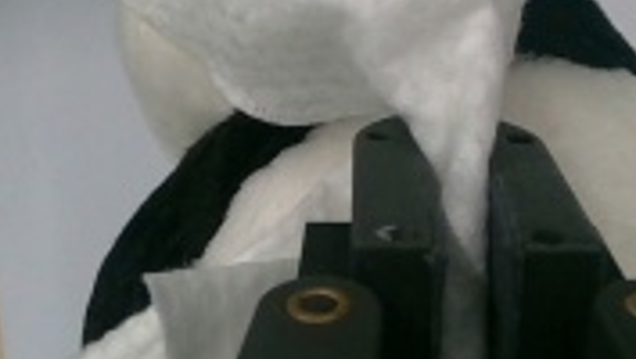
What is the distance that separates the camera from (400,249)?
0.08 m

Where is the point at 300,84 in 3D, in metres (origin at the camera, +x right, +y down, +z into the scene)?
(-0.003, -0.015, 0.123)

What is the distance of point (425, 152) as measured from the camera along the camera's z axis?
99 mm

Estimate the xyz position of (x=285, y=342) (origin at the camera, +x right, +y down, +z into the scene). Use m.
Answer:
(-0.003, 0.014, 0.067)

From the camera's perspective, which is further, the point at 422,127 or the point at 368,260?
the point at 422,127

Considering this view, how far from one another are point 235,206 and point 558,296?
7.4 cm

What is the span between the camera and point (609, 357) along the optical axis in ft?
0.21

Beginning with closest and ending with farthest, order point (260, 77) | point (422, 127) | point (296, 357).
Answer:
point (296, 357), point (422, 127), point (260, 77)

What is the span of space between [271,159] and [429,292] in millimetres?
71

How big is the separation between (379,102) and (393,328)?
49mm

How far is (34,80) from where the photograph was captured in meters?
0.33

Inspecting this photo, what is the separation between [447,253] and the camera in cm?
9.2

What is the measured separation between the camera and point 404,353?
7.8cm

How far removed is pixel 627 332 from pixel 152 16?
0.09 meters

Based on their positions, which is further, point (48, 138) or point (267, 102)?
point (48, 138)

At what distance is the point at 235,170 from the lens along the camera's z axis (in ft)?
0.48

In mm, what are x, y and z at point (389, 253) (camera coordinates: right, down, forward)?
(7, 7, 76)

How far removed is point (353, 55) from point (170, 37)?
0.04m

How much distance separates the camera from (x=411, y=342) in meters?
0.08

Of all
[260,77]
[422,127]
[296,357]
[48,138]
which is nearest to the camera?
[296,357]

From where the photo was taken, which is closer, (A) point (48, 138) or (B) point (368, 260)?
(B) point (368, 260)

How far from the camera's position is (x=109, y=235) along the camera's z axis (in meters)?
0.29

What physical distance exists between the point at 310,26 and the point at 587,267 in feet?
0.16
